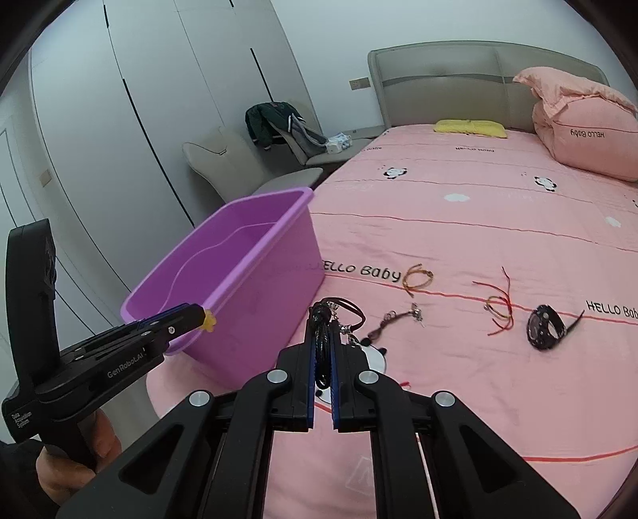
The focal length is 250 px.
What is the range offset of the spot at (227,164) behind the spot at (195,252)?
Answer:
27.1 inches
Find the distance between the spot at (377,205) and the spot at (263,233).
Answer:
13.7 inches
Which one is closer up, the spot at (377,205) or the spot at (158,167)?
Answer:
the spot at (377,205)
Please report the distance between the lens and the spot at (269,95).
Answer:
57.6 inches
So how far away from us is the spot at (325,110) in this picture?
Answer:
73.3 inches
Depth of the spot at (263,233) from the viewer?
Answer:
21.3 inches
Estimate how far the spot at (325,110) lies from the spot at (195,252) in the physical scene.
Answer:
79.2 inches
